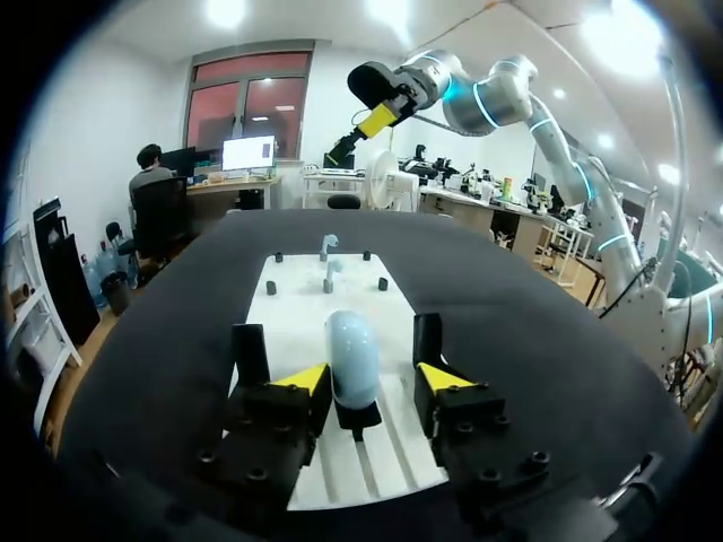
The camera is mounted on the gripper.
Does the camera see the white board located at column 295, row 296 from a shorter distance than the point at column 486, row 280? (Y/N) Y.
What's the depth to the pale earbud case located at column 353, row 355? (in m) 0.100 meters or so.
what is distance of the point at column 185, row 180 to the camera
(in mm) Estimated at 1121 millimeters.
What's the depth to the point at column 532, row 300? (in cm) About 28.2 centimeters from the camera.
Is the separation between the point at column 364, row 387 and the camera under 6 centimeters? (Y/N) N.
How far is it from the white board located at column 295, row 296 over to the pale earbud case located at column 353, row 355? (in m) Around 0.151 meters, point to point.
